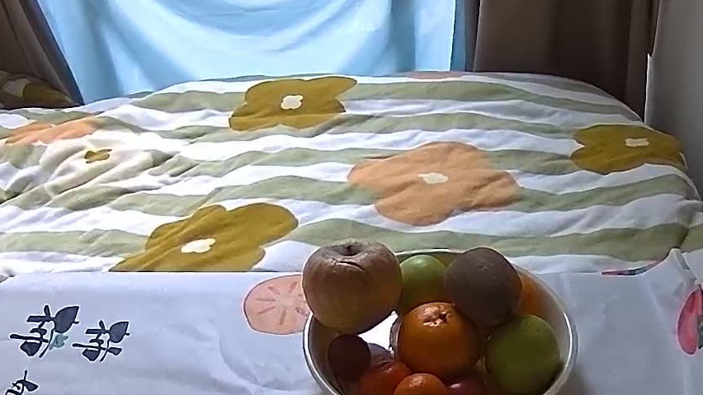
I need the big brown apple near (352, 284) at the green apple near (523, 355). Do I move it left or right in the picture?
Right.
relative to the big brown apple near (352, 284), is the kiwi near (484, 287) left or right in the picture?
Right.
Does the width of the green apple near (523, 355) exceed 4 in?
No.
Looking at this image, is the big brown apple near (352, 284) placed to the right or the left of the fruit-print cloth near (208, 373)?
Right.
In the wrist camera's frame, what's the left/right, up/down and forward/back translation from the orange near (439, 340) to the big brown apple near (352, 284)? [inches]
2.3 in left, 1.5 in up, 0.1 in back.
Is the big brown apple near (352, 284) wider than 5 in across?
No.
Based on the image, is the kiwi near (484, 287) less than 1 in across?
No.
